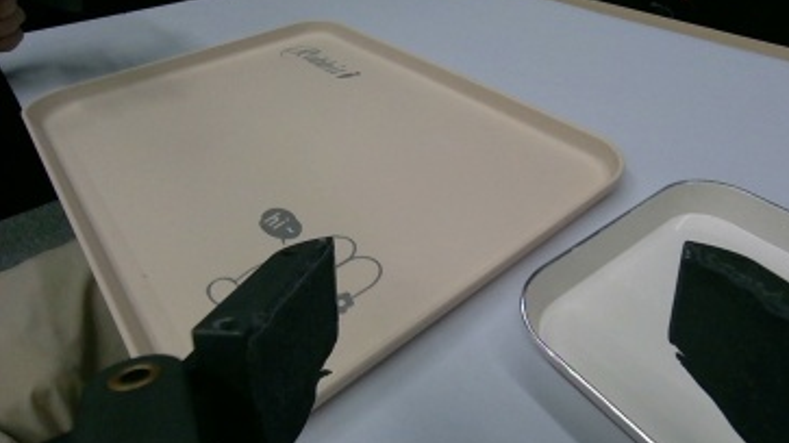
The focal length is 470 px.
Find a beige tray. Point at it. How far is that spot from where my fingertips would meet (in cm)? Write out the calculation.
Where the fingertips would meet: pixel (495, 257), depth ≈ 11.2 cm
Beige tray: pixel (324, 155), depth ≈ 31.4 cm
Ahead = object depth - fingertip depth = 31.4 - 11.2 = 20.2 cm
Right of the fingertips ≈ -9.7 cm
Down from the fingertips ≈ -5.6 cm
Total distance = √(ahead² + right² + down²) = √(20.2² + (-9.7)² + (-5.6)²) = 23.1 cm
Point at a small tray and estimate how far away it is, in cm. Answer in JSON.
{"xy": [605, 252], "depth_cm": 23.1}
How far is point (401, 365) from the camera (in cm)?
19.6
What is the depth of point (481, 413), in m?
0.180
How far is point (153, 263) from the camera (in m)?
0.243
